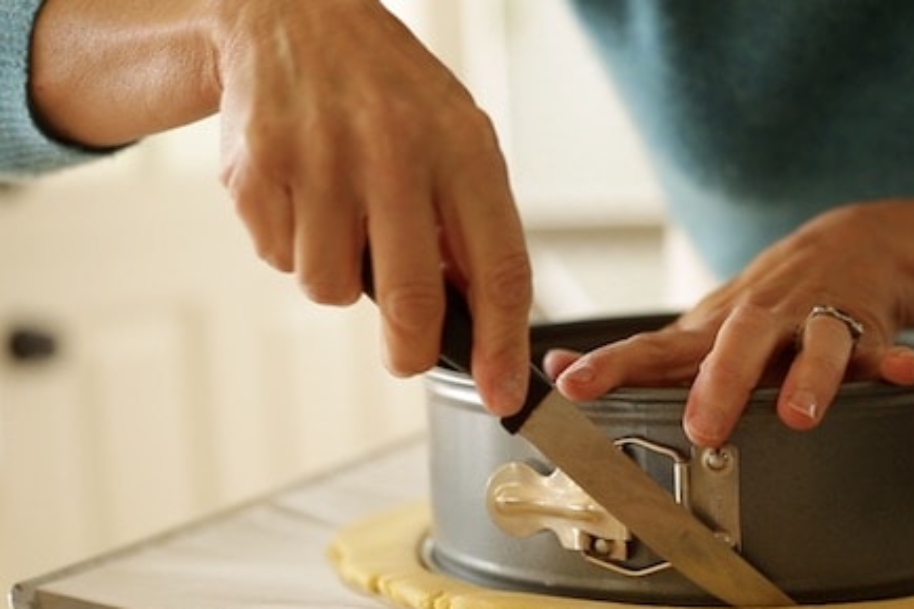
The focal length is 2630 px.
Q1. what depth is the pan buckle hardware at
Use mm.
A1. approx. 916 millimetres

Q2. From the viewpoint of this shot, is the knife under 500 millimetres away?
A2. no

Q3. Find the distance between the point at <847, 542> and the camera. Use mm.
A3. approx. 932 millimetres

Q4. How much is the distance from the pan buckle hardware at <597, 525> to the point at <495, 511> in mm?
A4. approx. 46 millimetres

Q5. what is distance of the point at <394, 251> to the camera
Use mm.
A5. approx. 843 millimetres

